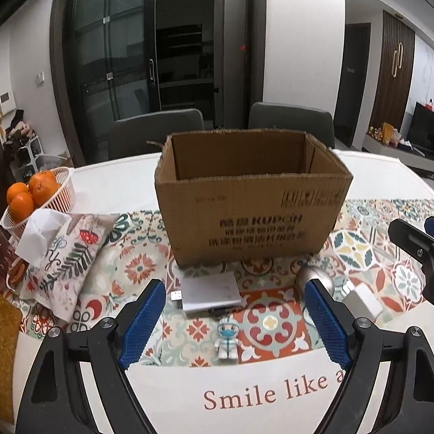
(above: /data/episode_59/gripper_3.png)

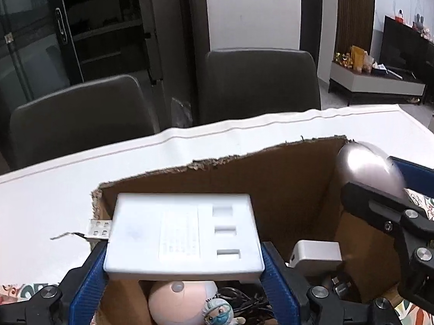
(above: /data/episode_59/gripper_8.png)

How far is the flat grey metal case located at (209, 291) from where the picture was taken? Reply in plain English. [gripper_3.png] 252 mm or so.
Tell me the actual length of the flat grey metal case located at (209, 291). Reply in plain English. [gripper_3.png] Maybe 74 mm.
